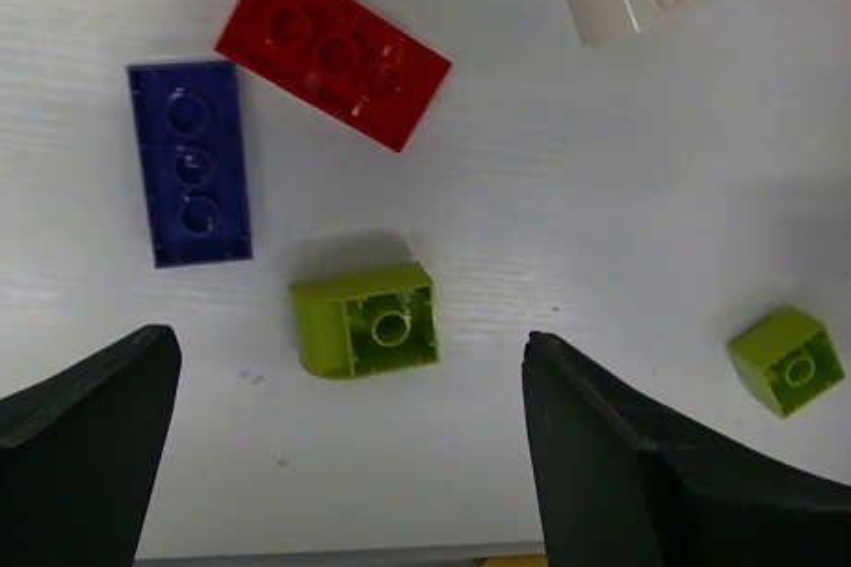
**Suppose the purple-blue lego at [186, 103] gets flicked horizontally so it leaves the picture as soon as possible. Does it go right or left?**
Left.

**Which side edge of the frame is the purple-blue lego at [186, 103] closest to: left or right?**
Left.

